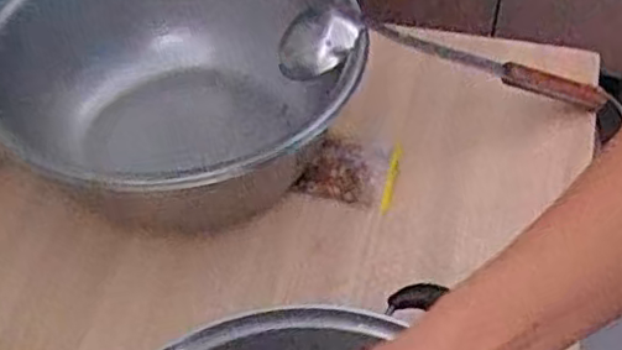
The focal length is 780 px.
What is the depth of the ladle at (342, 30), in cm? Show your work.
Opposite edges: (278, 60), (609, 94)
Actual size ~ 27.1 cm
Apparent size = sqrt((609 - 278)**2 + (94 - 60)**2) = 333 px
Distance = focal length * actual size / apparent size = 780 * 27.1 / 333 = 63.5 cm
